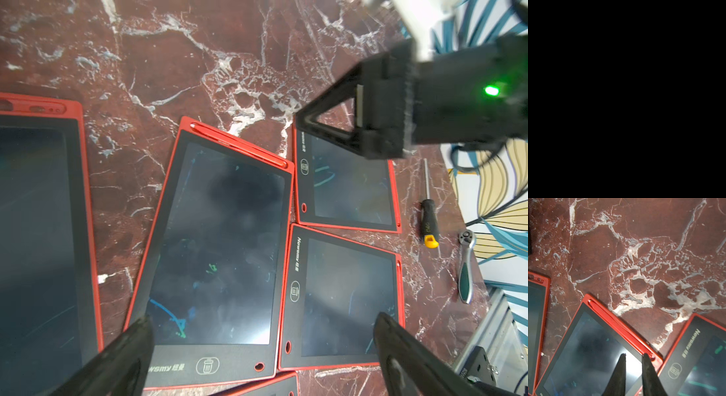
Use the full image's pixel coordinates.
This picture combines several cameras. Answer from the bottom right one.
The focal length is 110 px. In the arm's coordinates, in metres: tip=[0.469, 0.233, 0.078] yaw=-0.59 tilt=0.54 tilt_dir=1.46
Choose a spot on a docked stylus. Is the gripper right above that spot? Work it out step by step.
Docked stylus: at (619, 328)
Spot straight below the gripper: (645, 335)
Gap right in the image ≈ -0.037 m
Gap up in the image ≈ 0.007 m
Image right, in the arm's axes = (cos(yaw), sin(yaw)) = (cos(-0.59), sin(-0.59)) = (0.831, -0.556)
Image up, in the arm's axes = (-sin(yaw), cos(yaw)) = (0.556, 0.831)
Move = gap right * image right + gap up * image up = -0.037 * (0.831, -0.556) + 0.007 * (0.556, 0.831) = (-0.027, 0.026) m
Target = tip + move = (0.469, 0.233) + (-0.027, 0.026) = (0.442, 0.259) m
Distance to move = sqrt((-0.027)^2 + 0.026^2) = 0.037 m
Lined up (within 0.02 m)? 0.037 >= 0.02, so no
